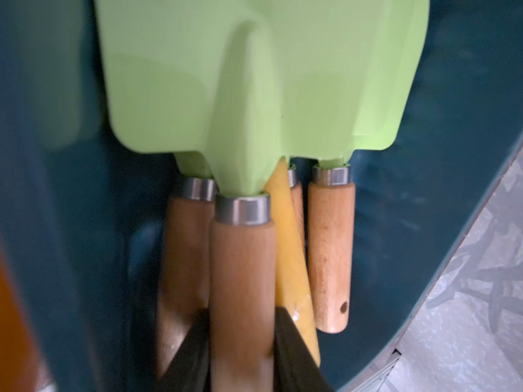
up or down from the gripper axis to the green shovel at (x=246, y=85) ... Up
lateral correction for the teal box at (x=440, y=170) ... Right
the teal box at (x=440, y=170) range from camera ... 5 in
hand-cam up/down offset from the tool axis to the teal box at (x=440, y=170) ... 2 in up
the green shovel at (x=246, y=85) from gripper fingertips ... 3 in
